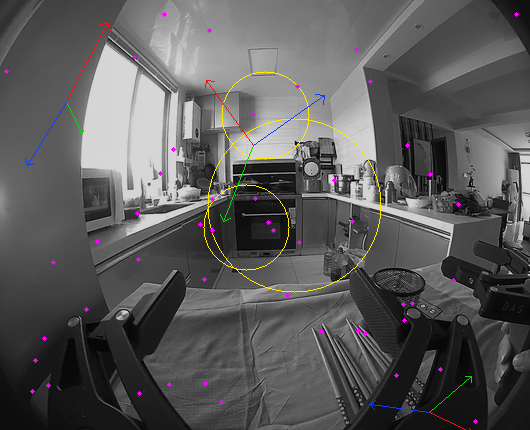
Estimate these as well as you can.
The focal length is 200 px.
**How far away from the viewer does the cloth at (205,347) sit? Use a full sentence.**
The distance between the lens and the cloth at (205,347) is 0.25m.

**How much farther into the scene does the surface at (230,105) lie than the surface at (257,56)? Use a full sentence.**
From the viewpoint, the surface at (230,105) is farther than the surface at (257,56) by approximately 0.97m.

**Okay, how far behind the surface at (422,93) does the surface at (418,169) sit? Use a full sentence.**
Relative to the surface at (422,93), the surface at (418,169) is further back by 1.03m.

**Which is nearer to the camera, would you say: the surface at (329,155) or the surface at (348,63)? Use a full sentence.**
Of the surface at (329,155) and the surface at (348,63), nearest the camera position is the surface at (348,63).

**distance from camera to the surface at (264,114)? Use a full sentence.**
Seen from the camera, the surface at (264,114) lies at a depth of 2.94m.

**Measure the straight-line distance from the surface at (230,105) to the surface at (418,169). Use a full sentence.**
The distance of the surface at (230,105) from the surface at (418,169) is about 3.53m.

